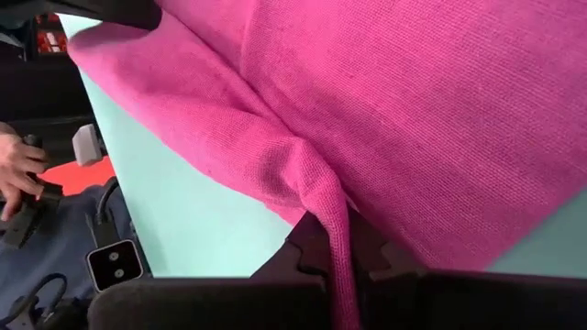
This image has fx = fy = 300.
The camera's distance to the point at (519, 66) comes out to 8.5cm.
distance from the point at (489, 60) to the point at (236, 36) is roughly 11.1cm
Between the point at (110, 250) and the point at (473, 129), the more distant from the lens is the point at (110, 250).
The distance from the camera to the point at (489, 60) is 8.9cm.
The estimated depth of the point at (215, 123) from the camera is 13.4cm.
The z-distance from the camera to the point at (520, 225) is 9.1cm.
